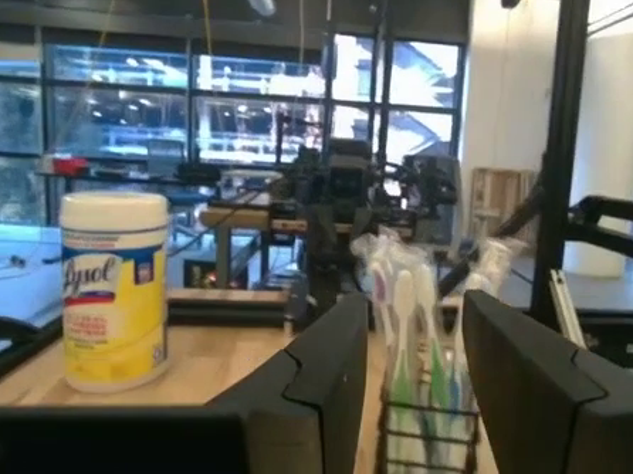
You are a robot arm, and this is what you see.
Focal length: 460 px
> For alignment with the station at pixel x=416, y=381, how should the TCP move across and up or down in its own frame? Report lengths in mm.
18 mm right and 169 mm down
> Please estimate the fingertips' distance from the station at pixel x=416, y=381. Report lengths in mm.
~248 mm
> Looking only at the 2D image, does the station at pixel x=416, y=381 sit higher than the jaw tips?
no
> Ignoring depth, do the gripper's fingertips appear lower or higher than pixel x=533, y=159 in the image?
lower
